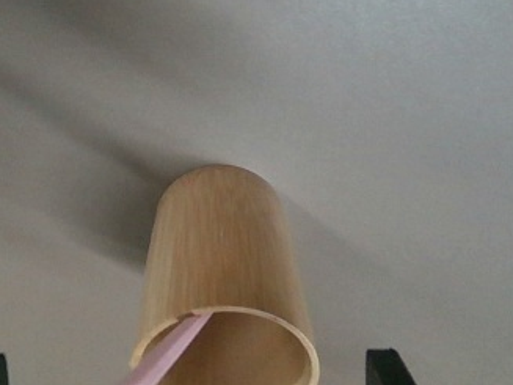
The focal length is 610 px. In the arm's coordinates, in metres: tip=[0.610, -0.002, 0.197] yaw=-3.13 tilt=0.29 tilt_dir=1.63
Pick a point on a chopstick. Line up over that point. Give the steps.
Chopstick: pixel (159, 363)
Where the gripper would land: (201, 108)
Offset right in the picture ≈ -0.011 m
Offset up in the picture ≈ -0.023 m
Picture right, in the arm's axes = (cos(yaw), sin(yaw)) = (cos(-3.13), sin(-3.13)) = (-1.000, -0.012)
Picture up, in the arm's axes = (-sin(yaw), cos(yaw)) = (0.012, -1.000)
Move = offset right × picture right + offset up × picture up = -0.011 × (-1.000, -0.012) + (-0.023) × (0.012, -1.000) = (0.011, 0.023) m
Goal = tip + move = (0.610, -0.002) + (0.011, 0.023) = (0.621, 0.021) m
Length of the move = √(0.011² + 0.023²) = 0.025 m
Already lined up (within 0.02 m)? 0.025 ≥ 0.02, so no
